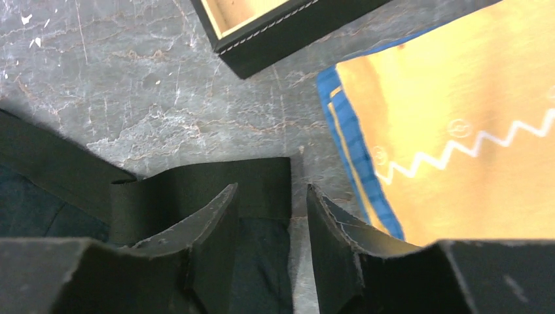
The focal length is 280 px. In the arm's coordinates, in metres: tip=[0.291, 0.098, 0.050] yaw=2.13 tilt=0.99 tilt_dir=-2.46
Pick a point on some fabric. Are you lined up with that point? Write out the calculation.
Fabric: pixel (438, 103)
Going straight down, the gripper lands at: (284, 188)
Offset right in the image ≈ 0.090 m
Offset up in the image ≈ 0.048 m
Image right, in the arm's axes = (cos(yaw), sin(yaw)) = (cos(2.13), sin(2.13)) = (-0.531, 0.848)
Image up, in the arm's axes = (-sin(yaw), cos(yaw)) = (-0.848, -0.531)
Move = offset right × image right + offset up × image up = 0.090 × (-0.531, 0.848) + 0.048 × (-0.848, -0.531) = (-0.088, 0.051) m
Target = tip + move = (0.291, 0.098) + (-0.088, 0.051) = (0.203, 0.149) m
Distance to move = √((-0.088)² + 0.051²) = 0.102 m
Lined up (within 0.02 m)? 0.102 ≥ 0.02, so no
